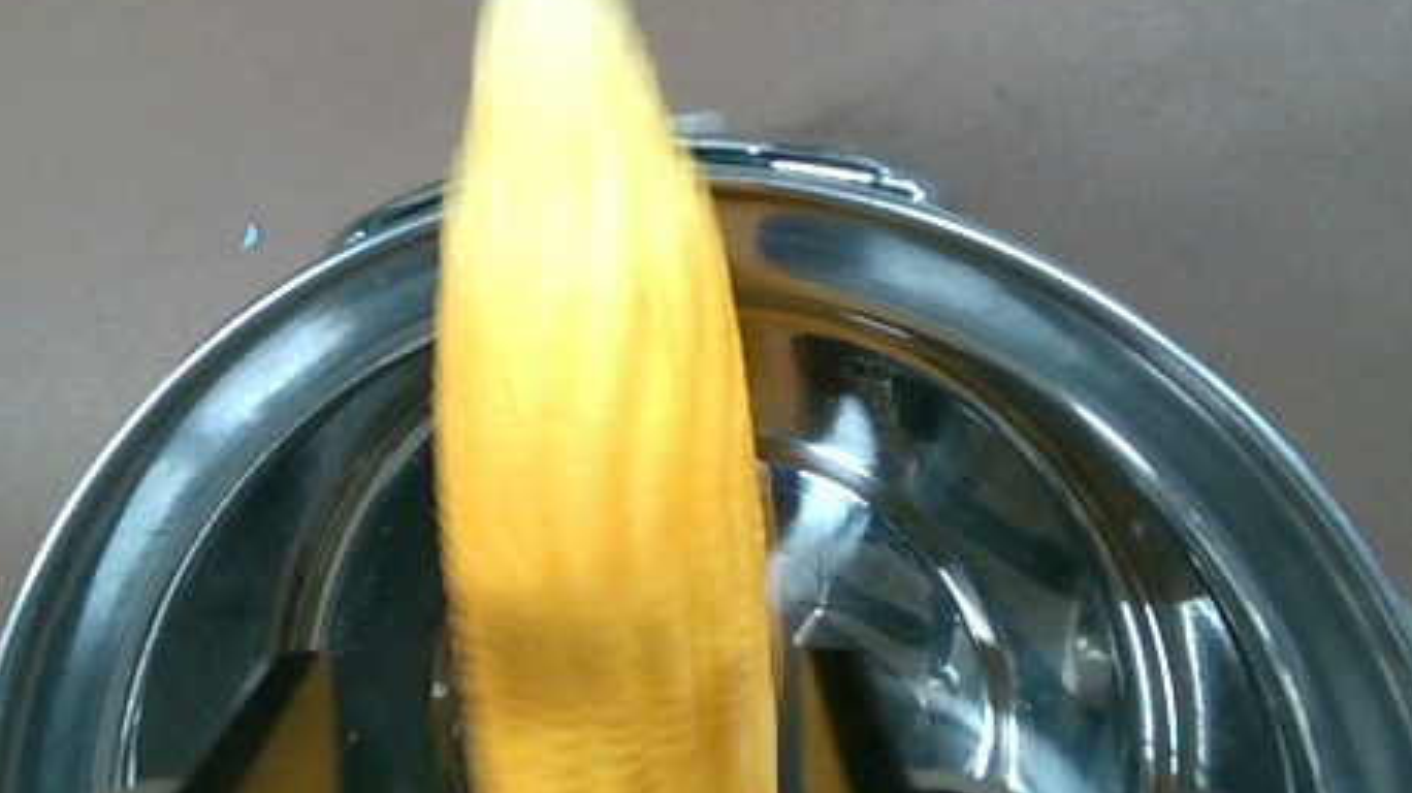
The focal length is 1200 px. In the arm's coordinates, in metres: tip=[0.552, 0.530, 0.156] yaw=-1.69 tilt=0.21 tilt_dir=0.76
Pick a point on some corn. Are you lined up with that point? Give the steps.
Corn: pixel (599, 531)
Going straight down, the gripper lands at: (589, 664)
Offset right in the picture: about 0.003 m
Offset up in the picture: about 0.020 m
Picture right, in the arm's axes = (cos(yaw), sin(yaw)) = (cos(-1.69), sin(-1.69)) = (-0.119, -0.993)
Picture up, in the arm's axes = (-sin(yaw), cos(yaw)) = (0.993, -0.119)
Move = offset right * picture right + offset up * picture up = 0.003 * (-0.119, -0.993) + 0.020 * (0.993, -0.119) = (0.020, -0.005) m
Target = tip + move = (0.552, 0.530) + (0.020, -0.005) = (0.572, 0.525) m
Distance to move = sqrt(0.020^2 + (-0.005)^2) = 0.021 m
Lined up (within 0.02 m)? 0.021 >= 0.02, so no
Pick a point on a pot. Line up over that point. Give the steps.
Pot: pixel (1141, 367)
Going straight down, the gripper lands at: (589, 664)
Offset right in the picture: about 0.081 m
Offset up in the picture: about 0.043 m
Picture right, in the arm's axes = (cos(yaw), sin(yaw)) = (cos(-1.69), sin(-1.69)) = (-0.119, -0.993)
Picture up, in the arm's axes = (-sin(yaw), cos(yaw)) = (0.993, -0.119)
Move = offset right * picture right + offset up * picture up = 0.081 * (-0.119, -0.993) + 0.043 * (0.993, -0.119) = (0.033, -0.086) m
Target = tip + move = (0.552, 0.530) + (0.033, -0.086) = (0.585, 0.444) m
Distance to move = sqrt(0.033^2 + (-0.086)^2) = 0.092 m
Lined up before the move (within 0.02 m)? 0.092 >= 0.02, so no
